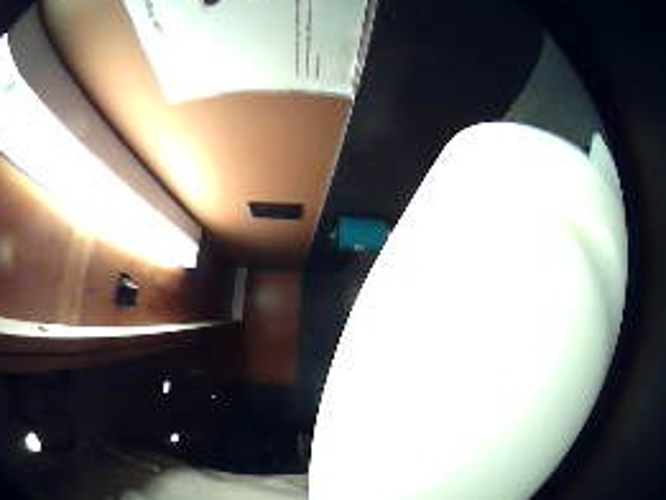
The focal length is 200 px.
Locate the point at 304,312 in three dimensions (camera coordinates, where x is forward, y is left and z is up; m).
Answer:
(1.040, 0.144, -0.341)

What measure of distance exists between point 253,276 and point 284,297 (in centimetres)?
20.7

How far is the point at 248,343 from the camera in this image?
94.9 cm

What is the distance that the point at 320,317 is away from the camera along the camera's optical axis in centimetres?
104.9

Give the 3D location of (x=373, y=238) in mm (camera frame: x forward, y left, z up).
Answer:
(452, -93, 26)

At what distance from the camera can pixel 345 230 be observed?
1.426 ft

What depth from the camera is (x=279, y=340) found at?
984mm

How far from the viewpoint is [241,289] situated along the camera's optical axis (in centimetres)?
95.2

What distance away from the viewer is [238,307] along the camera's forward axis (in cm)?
92.3

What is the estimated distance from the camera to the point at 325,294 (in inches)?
42.51

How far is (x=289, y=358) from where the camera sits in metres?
0.973

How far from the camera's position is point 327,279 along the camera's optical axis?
110.0 centimetres

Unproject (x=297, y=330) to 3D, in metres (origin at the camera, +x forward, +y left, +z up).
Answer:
(1.013, 0.181, -0.438)
